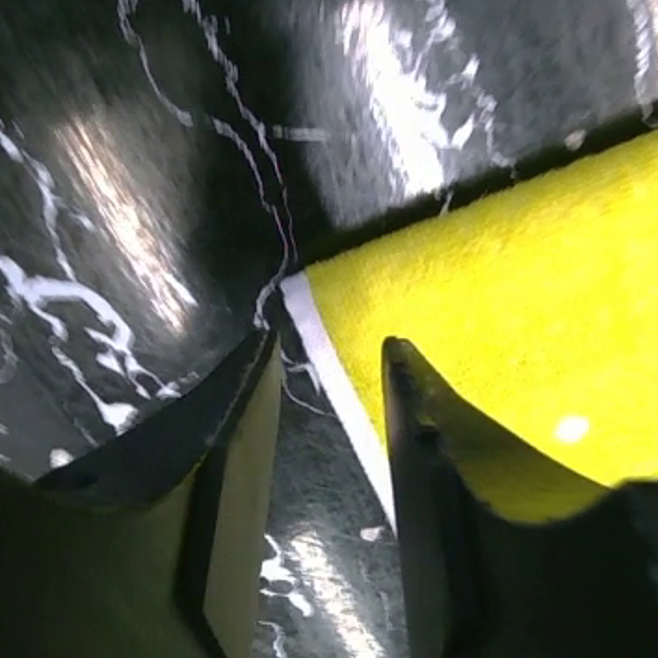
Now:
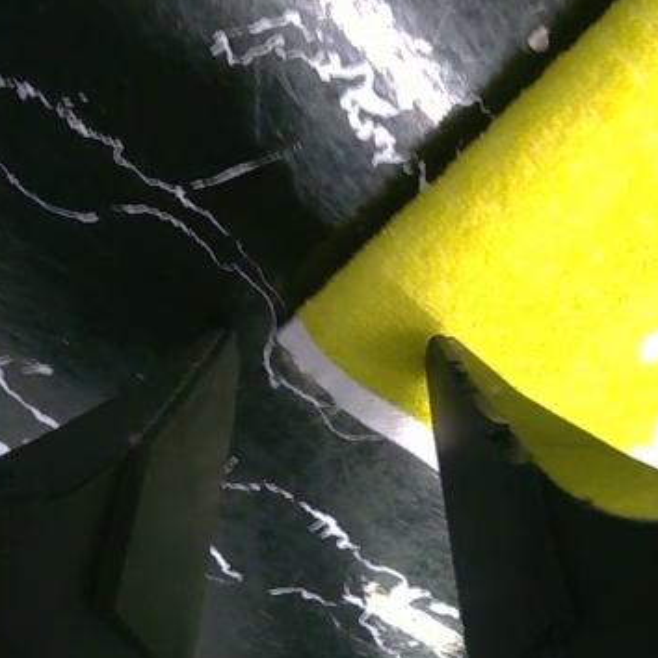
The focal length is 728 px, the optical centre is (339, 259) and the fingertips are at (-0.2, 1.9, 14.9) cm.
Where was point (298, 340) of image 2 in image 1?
[296, 292]
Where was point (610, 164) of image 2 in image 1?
[592, 254]
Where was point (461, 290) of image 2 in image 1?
[445, 303]
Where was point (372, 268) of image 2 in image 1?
[382, 254]
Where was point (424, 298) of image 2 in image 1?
[414, 294]
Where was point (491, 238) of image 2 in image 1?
[483, 269]
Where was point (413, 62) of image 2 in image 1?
[477, 113]
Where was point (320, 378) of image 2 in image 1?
[299, 330]
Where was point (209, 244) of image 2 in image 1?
[263, 182]
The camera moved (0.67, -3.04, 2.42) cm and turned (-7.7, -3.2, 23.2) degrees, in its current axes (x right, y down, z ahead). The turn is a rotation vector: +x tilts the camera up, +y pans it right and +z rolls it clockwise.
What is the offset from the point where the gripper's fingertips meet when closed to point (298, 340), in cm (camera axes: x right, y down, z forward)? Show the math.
In image 1: (296, 292)
Lens distortion: small
Without the rotation = (296, 292) rotated by (7.7, 3.2, -23.2) degrees = (333, 203)
Parallax in y = 203 - 340 = -137 px
Pixels from centre = 203 - 259 = -56 px
Depth = (focal length * move down - pixels from centre * move ahead) / parallax = (728 * (-3.04) - (-56) * 2.42) / (-137) = (-2213.12 - (-135.52)) / (-137) = -2077.6 / (-137) = 15.2 cm
Right of the camera = (x - centre x) * depth / focal length = (298 - 339) * 15.2 / 728 = -0.9 cm
Down from the camera = (y - centre y) * depth / focal length = (340 - 259) * 15.2 / 728 = 1.7 cm
From the fingertips = (right, down, depth) - fingertips = (-0.9, 1.7, 15.2) - (-0.2, 1.9, 14.9) = (-0.7, -0.2, 0.3) cm
Between the fingers? yes
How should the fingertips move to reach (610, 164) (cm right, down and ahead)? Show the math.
In image 1: (592, 254)
Lens distortion: small
Without the rotation = (592, 254) rotated by (7.7, 3.2, -23.2) degrees = (599, 45)
Parallax in y = 45 - 164 = -119 px
Pixels from centre = 45 - 259 = -214 px
Depth = (focal length * move down - pixels from centre * move ahead) / parallax = (728 * (-3.04) - (-214) * 2.42) / (-119) = (-2213.12 - (-517.88)) / (-119) = -1695.24 / (-119) = 14.2 cm
Right of the camera = (x - centre x) * depth / focal length = (610 - 339) * 14.2 / 728 = 5.3 cm
Down from the camera = (y - centre y) * depth / focal length = (164 - 259) * 14.2 / 728 = -1.9 cm
From the fingertips = (right, down, depth) - fingertips = (5.3, -1.9, 14.2) - (-0.2, 1.9, 14.9) = (5.5, -3.8, -0.7) cm
Between the fingers? no
